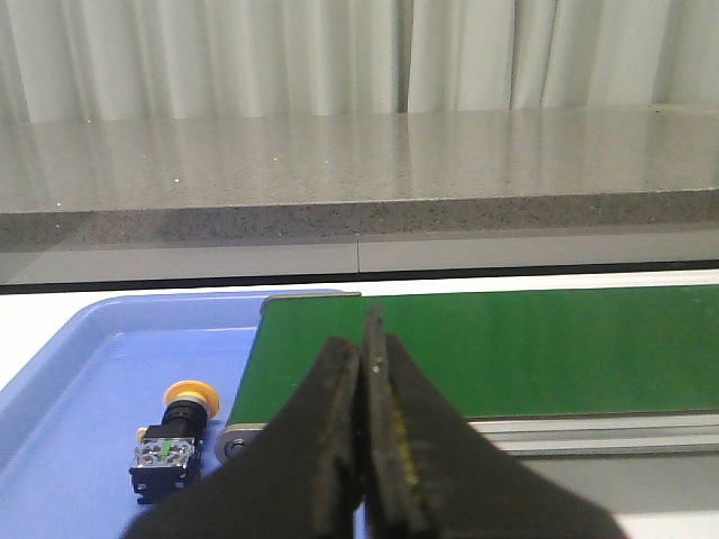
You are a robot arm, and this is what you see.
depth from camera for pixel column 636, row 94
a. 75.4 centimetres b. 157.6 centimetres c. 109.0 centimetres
c
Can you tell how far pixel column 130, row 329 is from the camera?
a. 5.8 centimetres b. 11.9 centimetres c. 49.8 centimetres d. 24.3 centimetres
c
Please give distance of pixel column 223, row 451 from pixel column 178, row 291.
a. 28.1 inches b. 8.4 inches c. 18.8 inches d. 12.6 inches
d
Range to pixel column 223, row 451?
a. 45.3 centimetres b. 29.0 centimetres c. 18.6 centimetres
b
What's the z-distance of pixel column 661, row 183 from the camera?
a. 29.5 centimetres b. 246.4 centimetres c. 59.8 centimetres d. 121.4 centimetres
c
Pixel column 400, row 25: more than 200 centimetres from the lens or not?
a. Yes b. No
b
